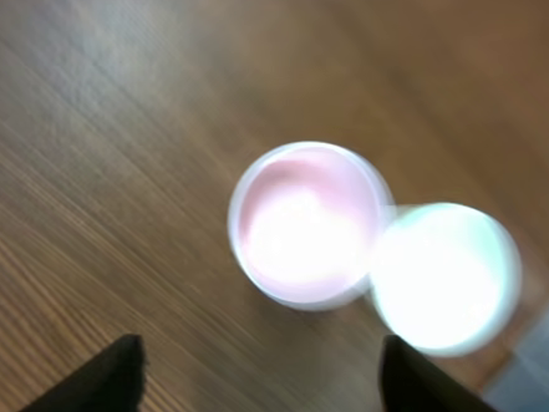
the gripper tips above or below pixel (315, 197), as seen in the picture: below
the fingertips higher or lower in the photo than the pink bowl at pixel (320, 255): lower
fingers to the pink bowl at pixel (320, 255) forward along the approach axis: 99 mm
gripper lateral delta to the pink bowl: 28 mm right
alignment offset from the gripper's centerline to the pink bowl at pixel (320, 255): 28 mm right; 35 mm down
